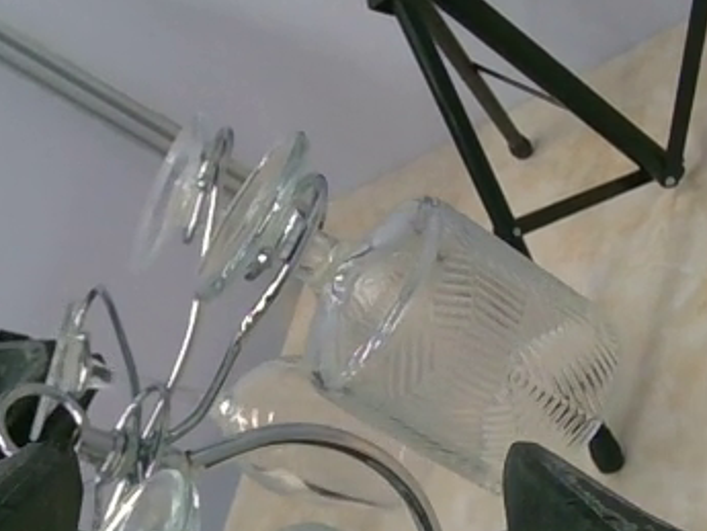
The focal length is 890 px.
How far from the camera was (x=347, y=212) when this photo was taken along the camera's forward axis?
104.6 centimetres

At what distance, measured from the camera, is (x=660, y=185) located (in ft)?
2.009

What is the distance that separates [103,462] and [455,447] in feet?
0.395

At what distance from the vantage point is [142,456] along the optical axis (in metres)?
0.290

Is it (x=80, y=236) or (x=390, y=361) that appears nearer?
(x=390, y=361)

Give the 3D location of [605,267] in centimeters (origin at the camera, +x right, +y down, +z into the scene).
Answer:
(18.0, 0.3, 64.7)

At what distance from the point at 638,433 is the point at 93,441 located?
1.204 feet

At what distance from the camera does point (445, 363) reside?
24.0cm

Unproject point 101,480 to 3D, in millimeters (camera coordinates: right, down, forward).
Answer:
(-85, 72, 289)

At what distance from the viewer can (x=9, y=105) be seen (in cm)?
95.1

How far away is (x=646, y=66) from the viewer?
724 millimetres

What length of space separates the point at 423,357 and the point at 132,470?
115 millimetres

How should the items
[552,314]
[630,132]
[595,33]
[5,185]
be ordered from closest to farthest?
[552,314] < [630,132] < [595,33] < [5,185]

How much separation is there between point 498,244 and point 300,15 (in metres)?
0.617

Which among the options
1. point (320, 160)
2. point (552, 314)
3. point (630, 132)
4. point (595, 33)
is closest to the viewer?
point (552, 314)

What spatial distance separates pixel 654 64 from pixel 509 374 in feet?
1.782

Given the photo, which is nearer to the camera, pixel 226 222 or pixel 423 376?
pixel 423 376

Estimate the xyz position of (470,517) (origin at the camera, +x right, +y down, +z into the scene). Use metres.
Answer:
(0.083, 0.181, 0.628)

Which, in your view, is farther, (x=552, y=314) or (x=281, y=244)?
(x=552, y=314)

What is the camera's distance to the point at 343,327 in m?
0.238

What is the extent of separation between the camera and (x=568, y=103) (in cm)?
56.6

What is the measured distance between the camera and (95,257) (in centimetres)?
96.8

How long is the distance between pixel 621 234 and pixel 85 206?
589mm
